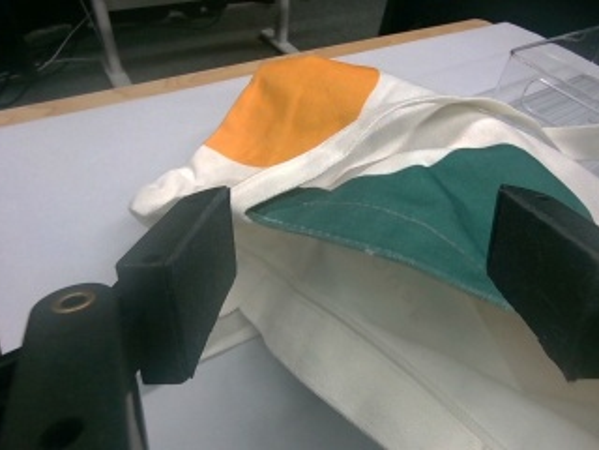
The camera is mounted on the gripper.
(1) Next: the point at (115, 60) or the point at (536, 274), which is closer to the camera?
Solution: point at (536, 274)
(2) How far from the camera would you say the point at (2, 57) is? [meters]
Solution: 1.57
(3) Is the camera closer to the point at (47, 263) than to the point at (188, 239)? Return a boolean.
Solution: False
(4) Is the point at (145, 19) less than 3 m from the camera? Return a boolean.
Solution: True
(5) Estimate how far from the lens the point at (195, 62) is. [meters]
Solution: 1.82
